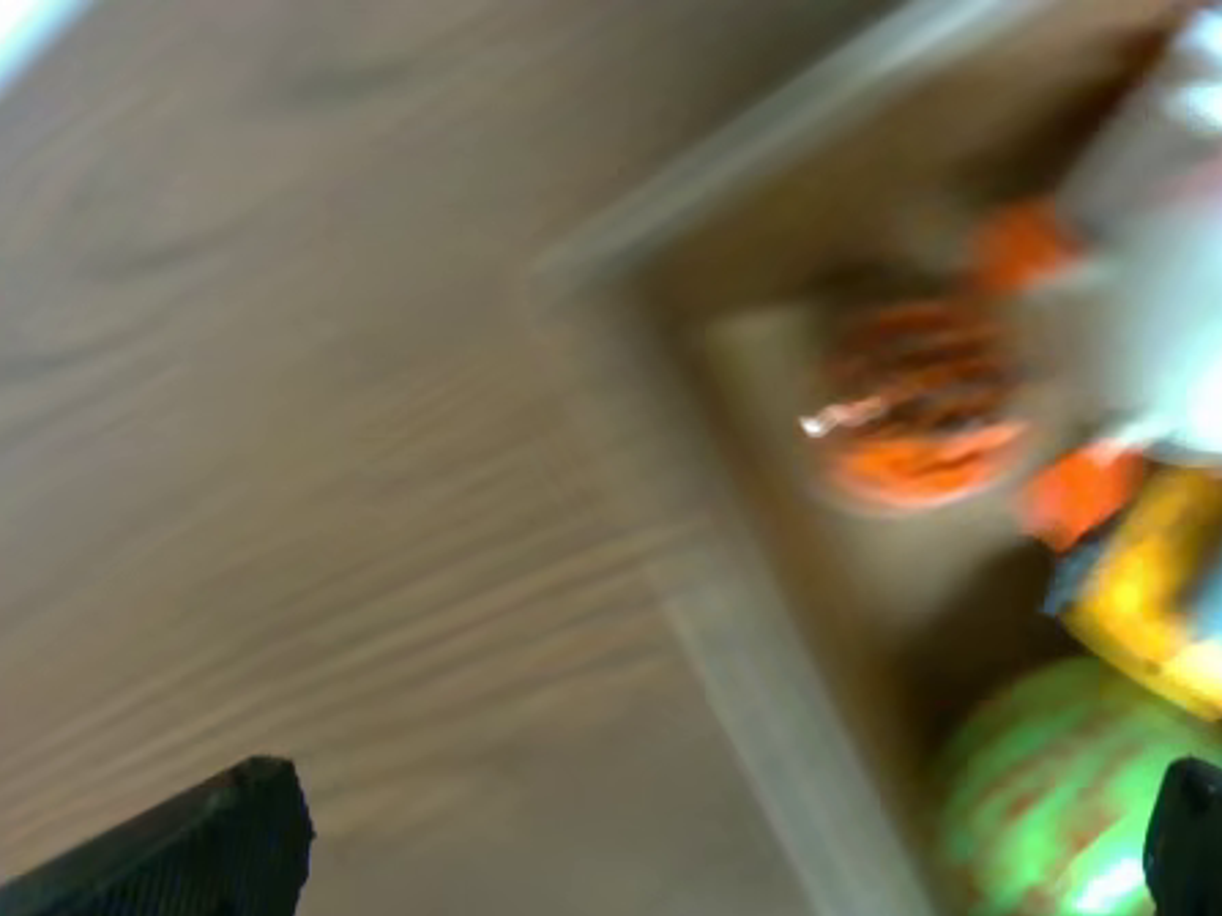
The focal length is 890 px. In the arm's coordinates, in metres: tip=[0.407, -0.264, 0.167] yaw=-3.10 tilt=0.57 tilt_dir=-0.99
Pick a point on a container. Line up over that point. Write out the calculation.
Container: pixel (859, 619)
Spot straight below the gripper: (896, 625)
Error right in the image ≈ -0.011 m
Error up in the image ≈ 0.001 m
Image right, in the arm's axes = (cos(yaw), sin(yaw)) = (cos(-3.10), sin(-3.10)) = (-0.999, -0.042)
Image up, in the arm's axes = (-sin(yaw), cos(yaw)) = (0.042, -0.999)
Move = error right * image right + error up * image up = -0.011 * (-0.999, -0.042) + 0.001 * (0.042, -0.999) = (0.011, -0.001) m
Target = tip + move = (0.407, -0.264) + (0.011, -0.001) = (0.418, -0.265) m
Length of the move = sqrt(0.011^2 + (-0.001)^2) = 0.011 m
Already lined up (within 0.02 m)? 0.011 < 0.02, so yes
